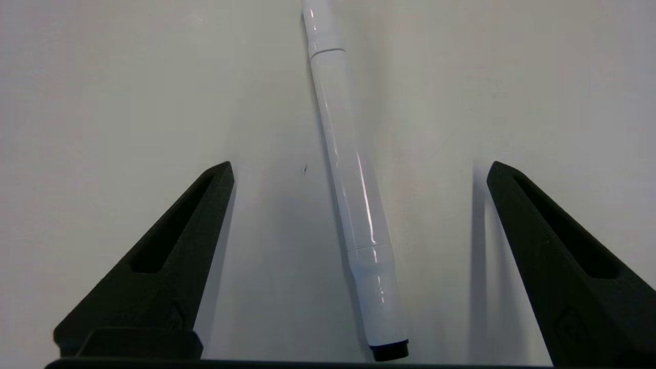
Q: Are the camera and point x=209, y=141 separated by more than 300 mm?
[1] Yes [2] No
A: [2]
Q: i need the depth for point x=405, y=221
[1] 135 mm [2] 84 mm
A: [1]
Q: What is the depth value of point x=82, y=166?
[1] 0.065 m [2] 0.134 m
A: [2]
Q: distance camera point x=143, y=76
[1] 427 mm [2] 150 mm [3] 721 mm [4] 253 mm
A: [2]
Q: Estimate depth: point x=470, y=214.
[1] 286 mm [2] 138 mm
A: [2]
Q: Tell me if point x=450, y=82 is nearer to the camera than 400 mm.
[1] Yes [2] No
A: [1]
